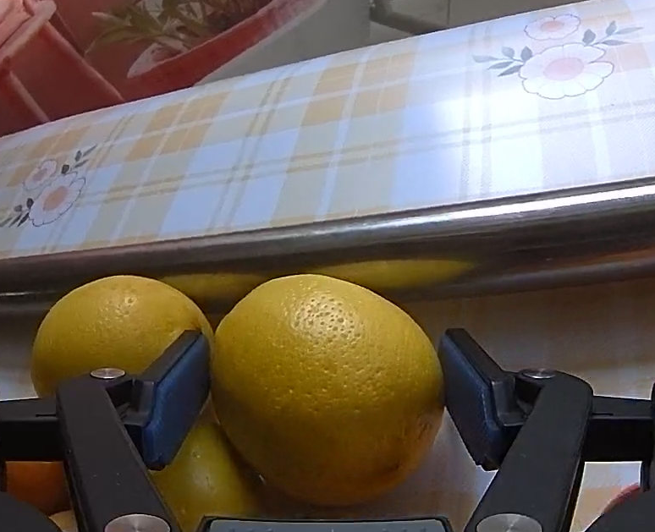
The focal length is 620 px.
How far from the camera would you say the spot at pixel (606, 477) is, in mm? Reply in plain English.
The spot at pixel (606, 477) is at a depth of 135 mm.
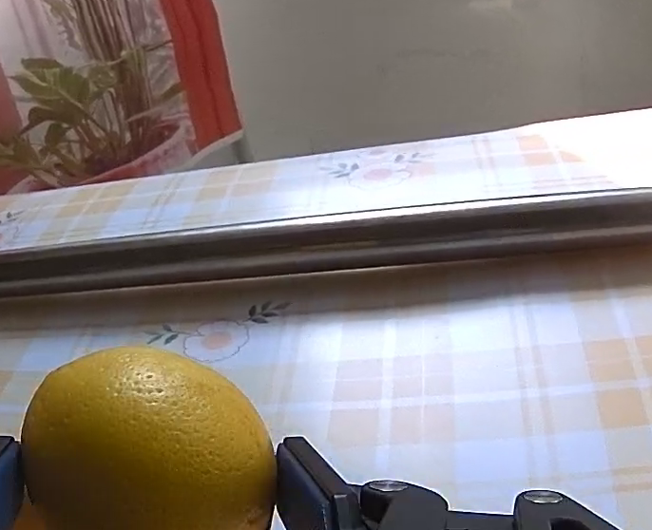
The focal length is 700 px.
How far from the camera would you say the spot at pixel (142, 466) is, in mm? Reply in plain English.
The spot at pixel (142, 466) is at a depth of 120 mm.
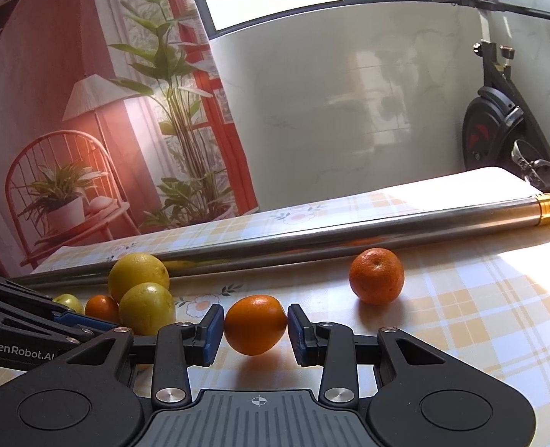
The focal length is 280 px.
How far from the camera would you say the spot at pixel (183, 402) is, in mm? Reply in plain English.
The spot at pixel (183, 402) is at a depth of 52 mm.
